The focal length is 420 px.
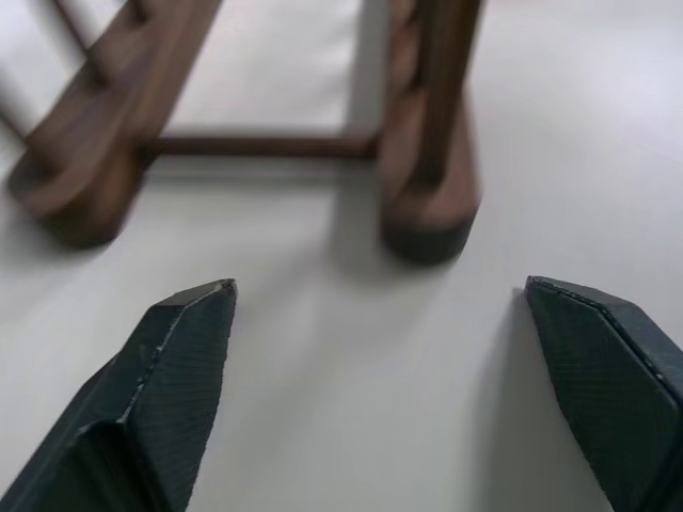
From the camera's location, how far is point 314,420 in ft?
0.284

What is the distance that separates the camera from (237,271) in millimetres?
106

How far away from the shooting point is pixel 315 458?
0.082 m

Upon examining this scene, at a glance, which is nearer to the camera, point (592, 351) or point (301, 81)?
point (592, 351)

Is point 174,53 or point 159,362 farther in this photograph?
point 174,53

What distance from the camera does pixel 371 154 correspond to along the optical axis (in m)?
0.117

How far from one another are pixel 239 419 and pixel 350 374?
0.082 feet

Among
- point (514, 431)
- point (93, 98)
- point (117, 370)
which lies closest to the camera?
point (117, 370)

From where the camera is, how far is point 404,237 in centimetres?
9.8

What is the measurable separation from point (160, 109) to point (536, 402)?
0.137 m

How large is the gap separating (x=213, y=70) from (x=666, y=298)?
0.519 feet

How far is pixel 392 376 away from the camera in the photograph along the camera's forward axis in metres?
0.091

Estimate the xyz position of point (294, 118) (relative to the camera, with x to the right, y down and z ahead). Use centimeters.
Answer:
(-1.6, -4.5, 13.6)

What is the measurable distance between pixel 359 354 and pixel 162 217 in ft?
0.221

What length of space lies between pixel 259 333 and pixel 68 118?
0.086 m

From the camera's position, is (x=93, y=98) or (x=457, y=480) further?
(x=93, y=98)

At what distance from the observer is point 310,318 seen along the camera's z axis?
0.099 meters

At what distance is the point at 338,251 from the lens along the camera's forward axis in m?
0.108

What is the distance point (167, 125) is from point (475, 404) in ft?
0.413

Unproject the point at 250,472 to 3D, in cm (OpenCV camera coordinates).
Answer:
(-1.8, 4.1, 8.1)

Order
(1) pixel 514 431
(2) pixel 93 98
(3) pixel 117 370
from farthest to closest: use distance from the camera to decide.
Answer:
(2) pixel 93 98 → (1) pixel 514 431 → (3) pixel 117 370

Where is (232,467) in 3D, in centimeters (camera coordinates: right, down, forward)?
(-2.2, 4.1, 8.2)

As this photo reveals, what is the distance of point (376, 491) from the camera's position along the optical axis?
79mm
